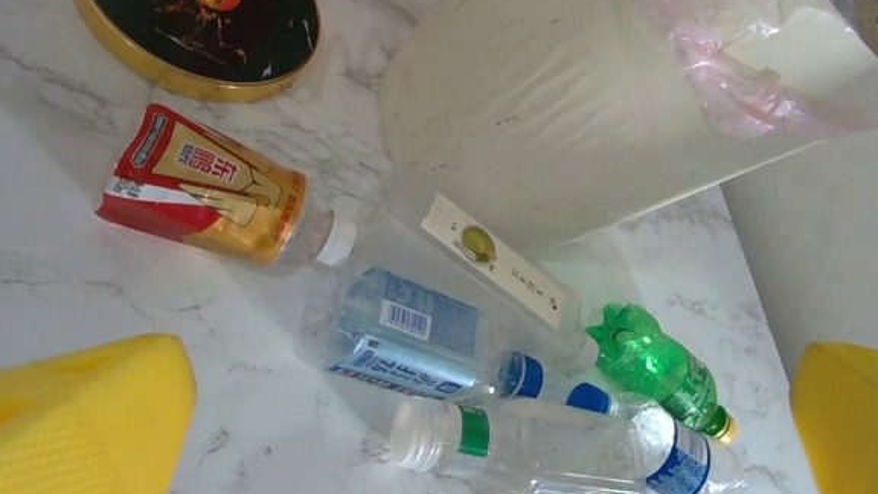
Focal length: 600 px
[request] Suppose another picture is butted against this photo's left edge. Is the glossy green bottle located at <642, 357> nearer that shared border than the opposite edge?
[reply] No
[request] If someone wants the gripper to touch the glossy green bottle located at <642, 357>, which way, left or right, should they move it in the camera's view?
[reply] Right
